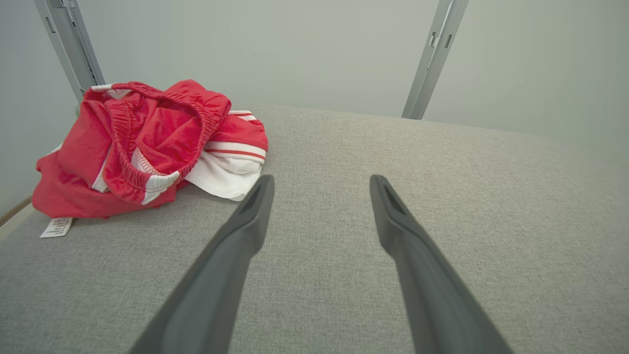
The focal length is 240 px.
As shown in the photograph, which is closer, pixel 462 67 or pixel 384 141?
pixel 384 141

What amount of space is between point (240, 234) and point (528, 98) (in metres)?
1.019

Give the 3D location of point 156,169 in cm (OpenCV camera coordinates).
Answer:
(-13.8, 0.0, 20.6)

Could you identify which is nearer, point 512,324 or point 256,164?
point 512,324

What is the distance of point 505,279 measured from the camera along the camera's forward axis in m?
0.217

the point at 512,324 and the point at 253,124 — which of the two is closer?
the point at 512,324

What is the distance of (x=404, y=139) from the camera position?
1.308 feet

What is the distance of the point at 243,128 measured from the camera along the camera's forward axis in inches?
11.11

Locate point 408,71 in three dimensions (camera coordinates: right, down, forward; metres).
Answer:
(0.282, -0.294, 0.713)

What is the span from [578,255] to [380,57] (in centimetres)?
62.0

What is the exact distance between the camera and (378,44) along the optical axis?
2.201ft

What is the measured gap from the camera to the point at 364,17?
63.2cm

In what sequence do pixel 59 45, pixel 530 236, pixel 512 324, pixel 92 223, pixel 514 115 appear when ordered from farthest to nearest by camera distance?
pixel 514 115 → pixel 59 45 → pixel 530 236 → pixel 92 223 → pixel 512 324

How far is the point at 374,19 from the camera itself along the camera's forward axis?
634 millimetres

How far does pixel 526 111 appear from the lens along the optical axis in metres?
0.778

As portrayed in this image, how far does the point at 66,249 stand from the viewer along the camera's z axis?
204mm

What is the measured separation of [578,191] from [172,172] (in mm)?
529

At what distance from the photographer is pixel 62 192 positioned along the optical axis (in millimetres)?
211

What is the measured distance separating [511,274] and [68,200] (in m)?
0.423

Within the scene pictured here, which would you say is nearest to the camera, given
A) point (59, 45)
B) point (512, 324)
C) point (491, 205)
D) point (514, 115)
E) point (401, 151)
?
point (512, 324)

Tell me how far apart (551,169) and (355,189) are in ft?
1.131

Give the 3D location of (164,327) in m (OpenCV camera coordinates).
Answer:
(-0.032, 0.034, 0.050)

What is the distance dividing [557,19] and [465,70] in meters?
0.262
